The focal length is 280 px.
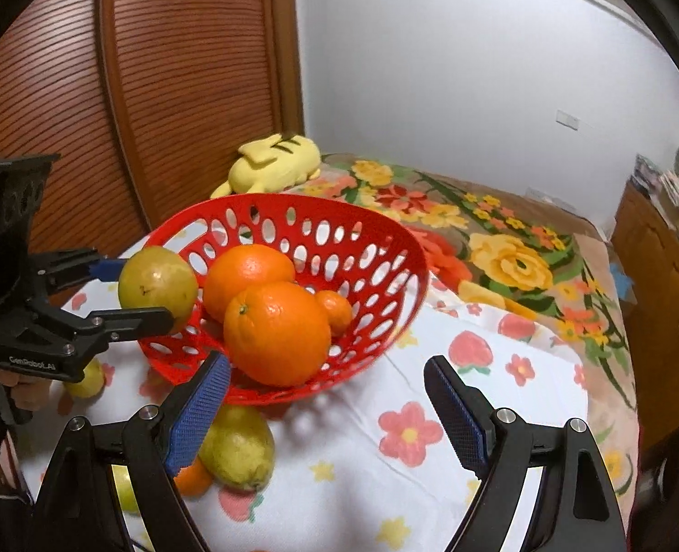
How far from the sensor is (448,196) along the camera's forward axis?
3.531 ft

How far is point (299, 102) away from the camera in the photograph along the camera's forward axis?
1.90m

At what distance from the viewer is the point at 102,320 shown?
0.11 meters

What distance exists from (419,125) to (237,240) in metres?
1.88

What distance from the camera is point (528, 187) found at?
62.37 inches

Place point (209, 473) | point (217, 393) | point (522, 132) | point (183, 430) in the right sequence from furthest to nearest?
point (522, 132), point (209, 473), point (217, 393), point (183, 430)

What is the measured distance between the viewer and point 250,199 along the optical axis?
0.30 metres

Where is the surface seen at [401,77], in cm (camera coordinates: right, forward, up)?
(43.8, 154.1, 135.5)

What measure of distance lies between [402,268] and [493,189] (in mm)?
1181

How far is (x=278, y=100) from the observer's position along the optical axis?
104.0 centimetres

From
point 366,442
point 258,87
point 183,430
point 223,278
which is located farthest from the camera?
point 258,87

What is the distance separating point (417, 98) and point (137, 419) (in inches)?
81.79

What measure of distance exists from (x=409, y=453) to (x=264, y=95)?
49.52 inches

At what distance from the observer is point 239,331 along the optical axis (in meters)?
0.17

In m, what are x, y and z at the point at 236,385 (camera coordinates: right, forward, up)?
(-0.084, 0.208, -0.090)

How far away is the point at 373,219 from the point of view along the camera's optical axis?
27.0cm

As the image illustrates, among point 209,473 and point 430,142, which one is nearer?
point 209,473

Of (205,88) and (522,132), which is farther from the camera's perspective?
(522,132)

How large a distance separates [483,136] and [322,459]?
2000 millimetres

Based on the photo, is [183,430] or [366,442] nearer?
[183,430]

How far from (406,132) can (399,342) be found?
194.0 centimetres

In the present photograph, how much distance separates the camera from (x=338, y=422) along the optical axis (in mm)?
209

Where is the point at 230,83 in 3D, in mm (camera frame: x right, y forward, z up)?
(-393, 809, 718)
